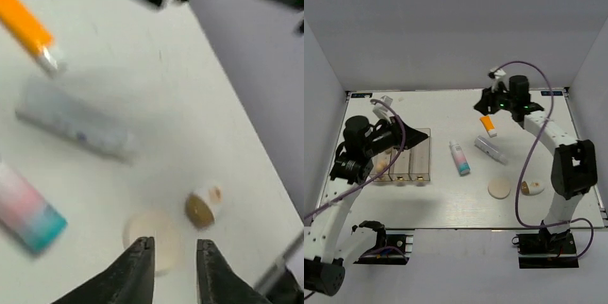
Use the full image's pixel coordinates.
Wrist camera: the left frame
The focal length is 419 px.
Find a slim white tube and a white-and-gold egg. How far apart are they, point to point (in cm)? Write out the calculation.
Slim white tube: pixel (75, 122), depth ≈ 49.2 cm
White-and-gold egg: pixel (203, 208), depth ≈ 62.0 cm
Offset across the image ≈ 18.6 cm
Depth offset = 62.0 − 49.2 = 12.8 cm
Straight-line distance = √(offset across the image² + depth offset²) = √(18.6² + 12.8²) = 22.6 cm
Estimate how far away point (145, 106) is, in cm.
63.5
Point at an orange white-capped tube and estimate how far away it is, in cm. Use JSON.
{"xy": [20, 25], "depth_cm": 50.4}
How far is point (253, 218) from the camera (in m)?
0.738
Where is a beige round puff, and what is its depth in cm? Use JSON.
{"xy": [167, 252], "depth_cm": 57.4}
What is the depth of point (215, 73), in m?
0.803
